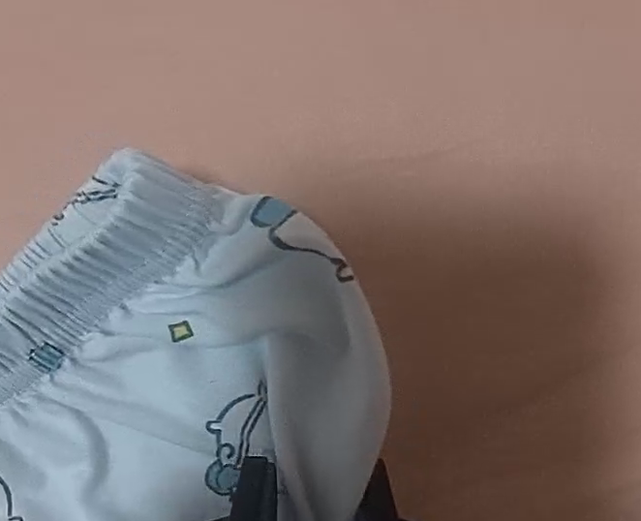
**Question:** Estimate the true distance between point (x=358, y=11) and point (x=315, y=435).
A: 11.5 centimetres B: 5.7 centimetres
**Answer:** A

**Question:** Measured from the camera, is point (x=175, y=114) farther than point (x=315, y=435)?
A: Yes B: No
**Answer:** A

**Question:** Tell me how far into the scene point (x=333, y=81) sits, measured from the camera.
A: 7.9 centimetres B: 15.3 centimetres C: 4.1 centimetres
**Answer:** B

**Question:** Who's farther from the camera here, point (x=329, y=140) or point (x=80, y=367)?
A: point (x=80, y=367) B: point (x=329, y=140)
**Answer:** B

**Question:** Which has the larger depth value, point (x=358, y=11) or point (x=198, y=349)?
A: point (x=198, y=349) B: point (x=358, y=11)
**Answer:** B

